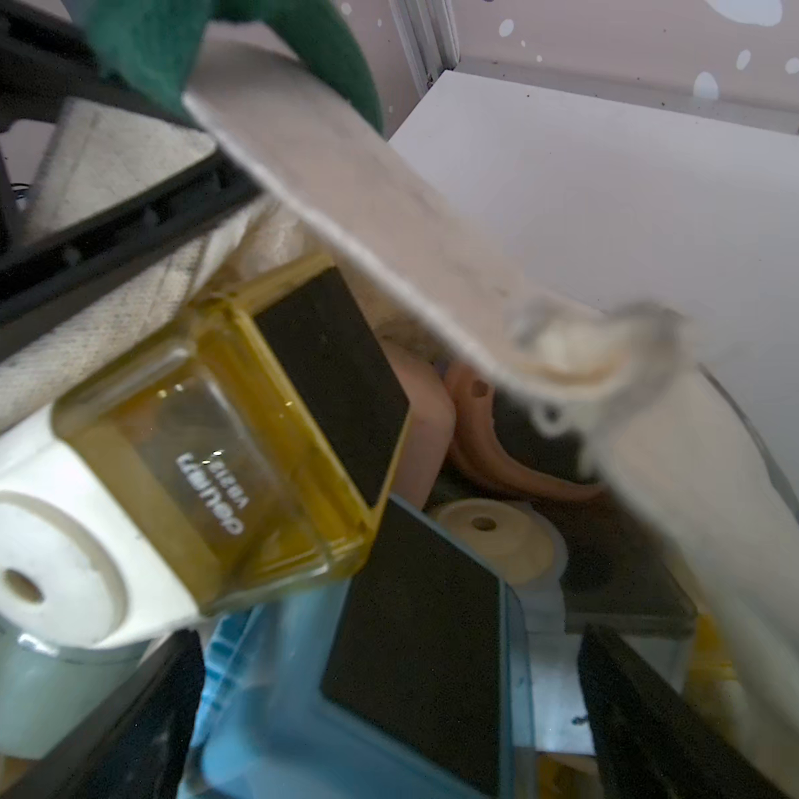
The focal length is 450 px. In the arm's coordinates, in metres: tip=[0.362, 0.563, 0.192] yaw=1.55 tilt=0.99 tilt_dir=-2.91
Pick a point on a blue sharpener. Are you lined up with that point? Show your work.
Blue sharpener: pixel (283, 698)
Going straight down, the gripper lands at: (395, 651)
Error right in the image ≈ -0.013 m
Error up in the image ≈ -0.006 m
Image right, in the arm's axes = (cos(yaw), sin(yaw)) = (cos(1.55), sin(1.55)) = (0.021, 1.000)
Image up, in the arm's axes = (-sin(yaw), cos(yaw)) = (-1.000, 0.021)
Move = error right * image right + error up * image up = -0.013 * (0.021, 1.000) + (-0.006) * (-1.000, 0.021) = (0.006, -0.013) m
New position = tip + move = (0.362, 0.563) + (0.006, -0.013) = (0.368, 0.550) m
Distance to move = sqrt(0.006^2 + (-0.013)^2) = 0.014 m
Lined up (within 0.02 m)? 0.014 < 0.02, so yes
